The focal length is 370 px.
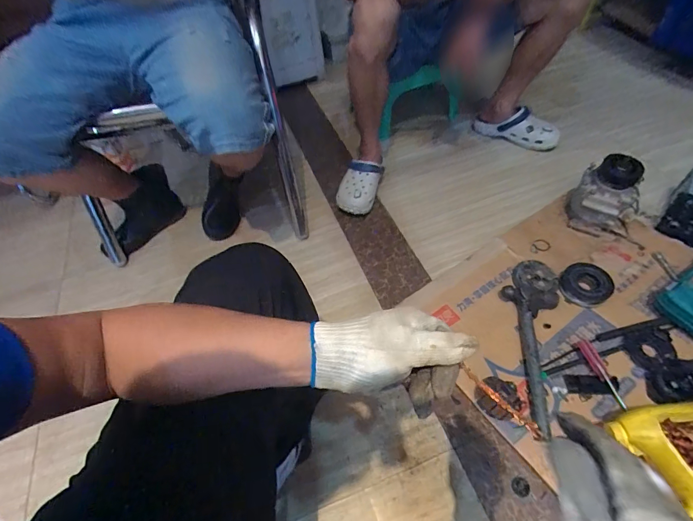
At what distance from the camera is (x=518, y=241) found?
39.09 inches

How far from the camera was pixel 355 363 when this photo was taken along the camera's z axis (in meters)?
0.299

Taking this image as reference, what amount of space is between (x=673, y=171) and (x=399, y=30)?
0.986 m

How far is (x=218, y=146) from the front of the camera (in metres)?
0.667

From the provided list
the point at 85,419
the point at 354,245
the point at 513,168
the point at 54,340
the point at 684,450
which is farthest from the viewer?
the point at 513,168

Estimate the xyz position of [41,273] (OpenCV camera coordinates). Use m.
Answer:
(-0.875, 0.036, 1.059)

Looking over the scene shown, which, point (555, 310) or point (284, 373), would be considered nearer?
point (284, 373)

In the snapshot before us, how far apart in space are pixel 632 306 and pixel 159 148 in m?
1.353

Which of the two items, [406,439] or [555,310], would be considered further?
[555,310]

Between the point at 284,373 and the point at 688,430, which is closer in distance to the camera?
the point at 284,373

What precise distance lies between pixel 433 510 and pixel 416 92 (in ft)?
4.044

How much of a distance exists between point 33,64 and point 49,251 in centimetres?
60.1

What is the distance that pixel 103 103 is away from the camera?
73.5 cm

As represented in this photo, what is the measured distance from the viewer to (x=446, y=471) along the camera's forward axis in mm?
682

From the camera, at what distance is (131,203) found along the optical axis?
1.002m

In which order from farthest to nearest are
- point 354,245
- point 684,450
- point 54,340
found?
point 354,245, point 684,450, point 54,340

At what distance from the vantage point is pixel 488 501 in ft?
2.140

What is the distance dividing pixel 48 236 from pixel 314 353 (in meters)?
1.159

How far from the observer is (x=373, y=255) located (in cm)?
101.4

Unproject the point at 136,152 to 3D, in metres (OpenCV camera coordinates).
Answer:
(-0.682, -0.351, 1.197)

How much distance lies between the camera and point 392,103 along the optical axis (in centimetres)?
133.4

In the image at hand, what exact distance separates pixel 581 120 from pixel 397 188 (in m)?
0.793

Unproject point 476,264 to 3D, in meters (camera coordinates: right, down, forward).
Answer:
(0.333, 0.011, 0.943)
